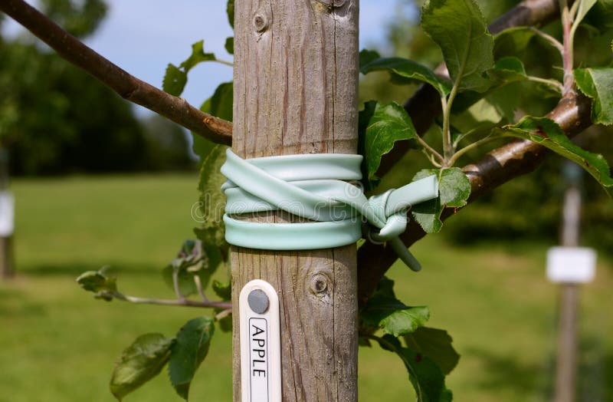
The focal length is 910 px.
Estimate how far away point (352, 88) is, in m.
0.54
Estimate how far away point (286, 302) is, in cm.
52.5
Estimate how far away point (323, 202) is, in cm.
51.8
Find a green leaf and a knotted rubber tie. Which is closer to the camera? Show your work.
Green leaf: at (211, 199), depth ≈ 62.1 cm
Knotted rubber tie: at (315, 203), depth ≈ 51.8 cm
Compare the depths: 51.8 < 62.1
Answer: knotted rubber tie
